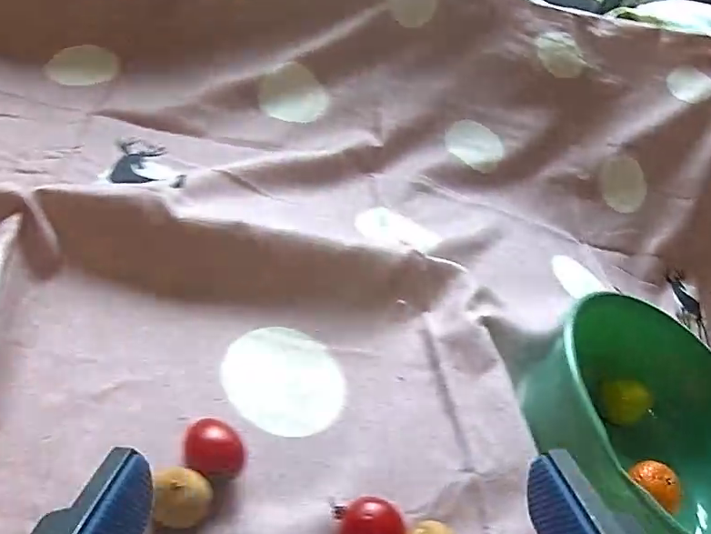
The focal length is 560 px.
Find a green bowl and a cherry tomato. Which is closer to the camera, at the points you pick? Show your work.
Green bowl: at (705, 429), depth ≈ 35.3 cm
Cherry tomato: at (372, 528), depth ≈ 22.6 cm
Comparison: 22.6 < 35.3
Answer: cherry tomato
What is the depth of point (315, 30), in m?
0.510
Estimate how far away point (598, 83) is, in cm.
61.1
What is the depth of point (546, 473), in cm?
10.7
